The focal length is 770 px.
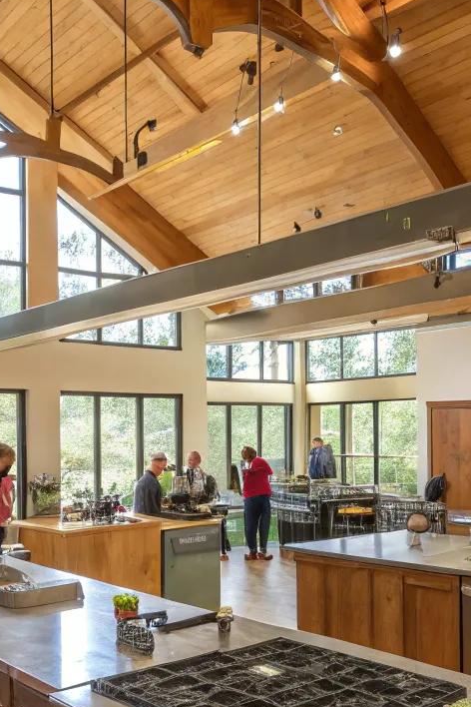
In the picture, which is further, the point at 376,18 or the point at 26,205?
the point at 26,205

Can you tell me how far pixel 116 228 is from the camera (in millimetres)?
12135

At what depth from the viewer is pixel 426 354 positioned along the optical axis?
483 inches

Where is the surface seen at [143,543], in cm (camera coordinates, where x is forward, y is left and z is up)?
(713, 88, -181)

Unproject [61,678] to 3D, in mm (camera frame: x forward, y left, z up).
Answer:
(2452, 584, -1087)

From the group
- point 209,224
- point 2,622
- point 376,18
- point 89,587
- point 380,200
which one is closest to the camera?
point 2,622

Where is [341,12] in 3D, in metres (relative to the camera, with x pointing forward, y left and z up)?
(7.00, -0.89, 2.82)

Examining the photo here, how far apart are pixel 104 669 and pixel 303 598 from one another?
125 inches

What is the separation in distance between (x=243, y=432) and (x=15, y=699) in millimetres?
12204

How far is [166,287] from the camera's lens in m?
4.26

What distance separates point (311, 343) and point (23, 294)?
248 inches

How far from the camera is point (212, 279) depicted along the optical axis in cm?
400

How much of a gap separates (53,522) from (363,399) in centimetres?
810

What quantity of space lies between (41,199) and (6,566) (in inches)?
319

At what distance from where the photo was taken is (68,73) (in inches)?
390

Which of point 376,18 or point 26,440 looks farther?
point 26,440

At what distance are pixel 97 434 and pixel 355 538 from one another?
6.80 m

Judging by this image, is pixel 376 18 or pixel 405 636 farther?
pixel 376 18

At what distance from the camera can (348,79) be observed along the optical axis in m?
7.39

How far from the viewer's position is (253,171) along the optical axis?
10.2 meters

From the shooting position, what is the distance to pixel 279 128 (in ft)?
31.4

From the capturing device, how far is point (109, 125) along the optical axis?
10645mm

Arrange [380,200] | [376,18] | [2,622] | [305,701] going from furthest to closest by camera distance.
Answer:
[380,200], [376,18], [2,622], [305,701]
